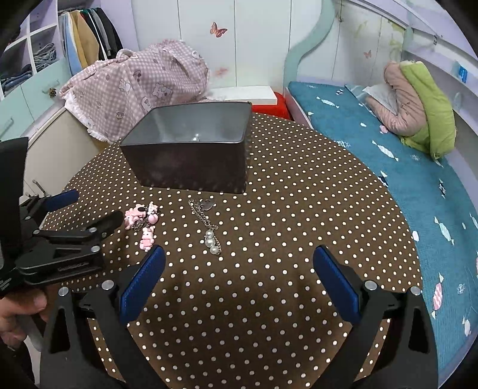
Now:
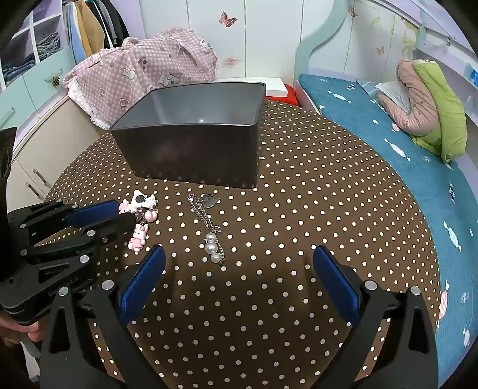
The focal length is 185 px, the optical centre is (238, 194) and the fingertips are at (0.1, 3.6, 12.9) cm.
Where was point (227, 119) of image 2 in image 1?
[219, 136]
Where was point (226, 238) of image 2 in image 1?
[222, 234]
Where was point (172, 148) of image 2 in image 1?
[173, 162]
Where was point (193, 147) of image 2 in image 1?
[191, 160]
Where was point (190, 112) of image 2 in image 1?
[187, 130]
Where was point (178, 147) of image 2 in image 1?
[178, 161]
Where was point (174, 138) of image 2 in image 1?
[174, 154]
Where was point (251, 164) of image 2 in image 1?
[241, 174]
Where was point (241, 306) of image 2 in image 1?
[240, 301]
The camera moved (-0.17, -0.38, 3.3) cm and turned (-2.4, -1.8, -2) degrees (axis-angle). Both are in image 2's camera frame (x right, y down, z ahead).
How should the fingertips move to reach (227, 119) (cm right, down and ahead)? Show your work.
In image 1: (219, 136)
Lens distortion: small
Without the rotation = (219, 136) rotated by (2.4, 1.8, 2) degrees = (227, 127)
Parallax in y = 127 - 119 = 8 px, too small to triangulate
Estimated depth ≈ 21.5 cm
Right of the camera ≈ -1.4 cm
Down from the camera ≈ -9.2 cm
Offset = (right, down, depth) - fingertips = (-1.4, -9.2, 21.5) - (0.1, 3.6, 12.9) = (-1.5, -12.8, 8.6) cm
Would closing now pinch that exact spot? no
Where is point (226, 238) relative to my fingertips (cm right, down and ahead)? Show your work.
In image 1: (222, 234)
Lens distortion: too large to triangulate
Estimated depth ≈ 14.4 cm
Right of the camera = (x - centre x) · depth / focal length = (226 - 238) · 14.4 / 185 = -0.9 cm
Down from the camera = (y - centre y) · depth / focal length = (238 - 194) · 14.4 / 185 = 3.4 cm
Offset = (right, down, depth) - fingertips = (-0.9, 3.4, 14.4) - (0.1, 3.6, 12.9) = (-1.0, -0.2, 1.5) cm
Would closing now pinch that exact spot? maybe
